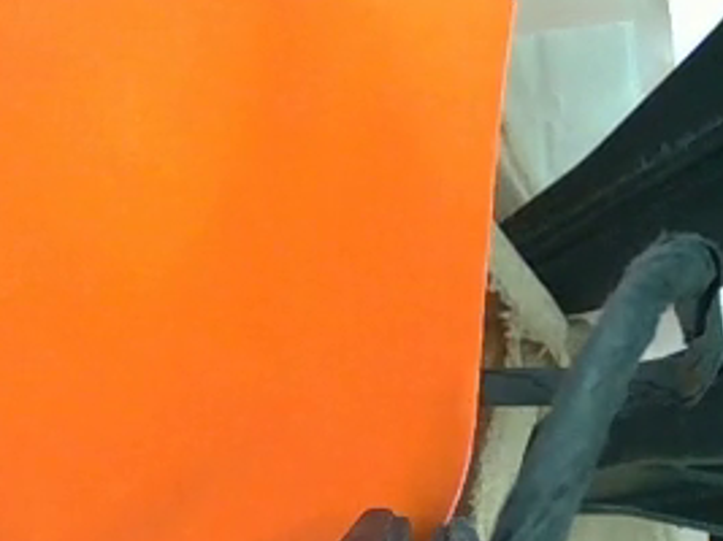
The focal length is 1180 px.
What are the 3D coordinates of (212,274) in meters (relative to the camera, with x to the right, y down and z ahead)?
(-0.020, 0.001, 0.166)

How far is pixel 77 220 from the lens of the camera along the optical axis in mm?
175

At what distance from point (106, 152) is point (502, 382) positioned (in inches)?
2.57

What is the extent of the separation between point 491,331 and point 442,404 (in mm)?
30

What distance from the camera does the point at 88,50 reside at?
17.4cm

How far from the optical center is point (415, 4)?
15.7 cm

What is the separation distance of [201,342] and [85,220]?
0.026 meters

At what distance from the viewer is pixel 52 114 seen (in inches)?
6.93

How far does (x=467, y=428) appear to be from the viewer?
0.472 feet

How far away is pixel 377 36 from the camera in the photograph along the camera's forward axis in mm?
158

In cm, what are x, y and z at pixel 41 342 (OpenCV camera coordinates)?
(-4.7, 1.1, 17.7)

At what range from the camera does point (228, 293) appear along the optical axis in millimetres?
164

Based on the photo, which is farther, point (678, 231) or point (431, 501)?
point (678, 231)

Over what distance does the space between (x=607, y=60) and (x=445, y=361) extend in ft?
0.313

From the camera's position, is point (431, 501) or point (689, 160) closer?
point (431, 501)

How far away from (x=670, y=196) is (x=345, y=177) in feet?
0.157

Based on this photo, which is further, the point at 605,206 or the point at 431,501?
the point at 605,206

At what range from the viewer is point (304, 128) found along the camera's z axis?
0.161 meters

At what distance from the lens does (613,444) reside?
0.539 feet

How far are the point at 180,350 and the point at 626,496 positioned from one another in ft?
0.235

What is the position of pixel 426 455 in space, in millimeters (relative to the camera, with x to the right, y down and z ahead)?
(8, 23, 146)
